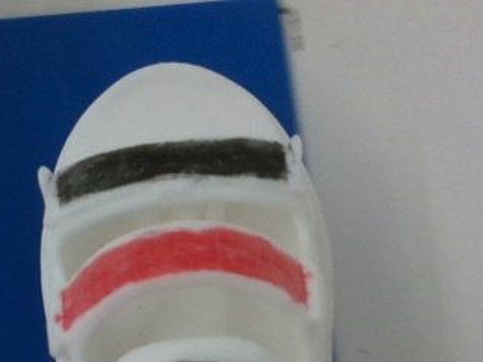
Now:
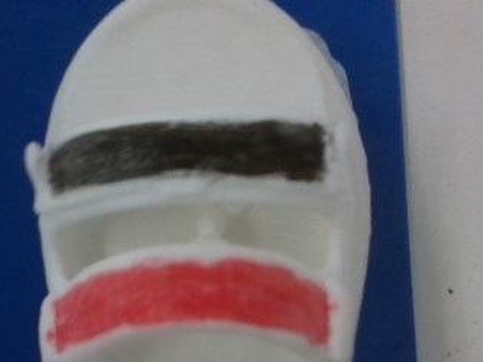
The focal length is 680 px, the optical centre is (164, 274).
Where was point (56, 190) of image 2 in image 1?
moved
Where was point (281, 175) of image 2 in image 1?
moved
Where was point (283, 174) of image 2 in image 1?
moved
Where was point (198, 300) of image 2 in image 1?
moved
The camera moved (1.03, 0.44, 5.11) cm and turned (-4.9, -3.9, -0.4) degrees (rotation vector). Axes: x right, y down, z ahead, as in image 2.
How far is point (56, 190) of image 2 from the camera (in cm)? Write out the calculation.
Same point in image 1: it moved, so can't triangulate
Depth ≈ 9.4 cm
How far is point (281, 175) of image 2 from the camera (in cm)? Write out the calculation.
Same point in image 1: it moved, so can't triangulate
Depth ≈ 9.3 cm
